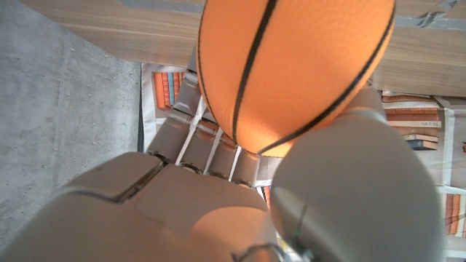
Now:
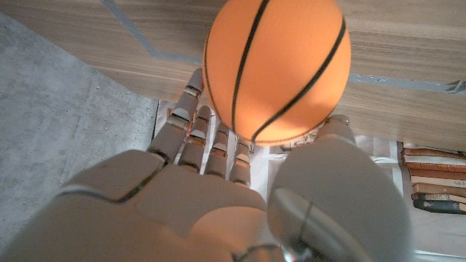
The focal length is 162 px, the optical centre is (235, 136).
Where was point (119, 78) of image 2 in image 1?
[94, 39]
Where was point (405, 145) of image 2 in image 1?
[383, 93]
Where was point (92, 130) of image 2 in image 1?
[75, 97]
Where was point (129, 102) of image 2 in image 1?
[110, 66]
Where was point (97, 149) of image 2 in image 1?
[85, 117]
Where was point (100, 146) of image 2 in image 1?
[87, 114]
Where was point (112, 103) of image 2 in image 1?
[91, 68]
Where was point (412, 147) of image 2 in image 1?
[390, 94]
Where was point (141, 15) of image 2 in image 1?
out of view
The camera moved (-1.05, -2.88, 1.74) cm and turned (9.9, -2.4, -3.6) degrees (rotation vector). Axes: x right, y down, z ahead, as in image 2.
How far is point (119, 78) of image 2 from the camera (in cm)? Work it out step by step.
Match in image 1: (94, 39)
Lens distortion: small, but non-square pixels can throw off triangulation
Estimated depth: about 42.8 cm
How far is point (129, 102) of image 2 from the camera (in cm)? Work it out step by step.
Match in image 1: (110, 66)
Lens distortion: small, but non-square pixels can throw off triangulation
Estimated depth: about 51.9 cm
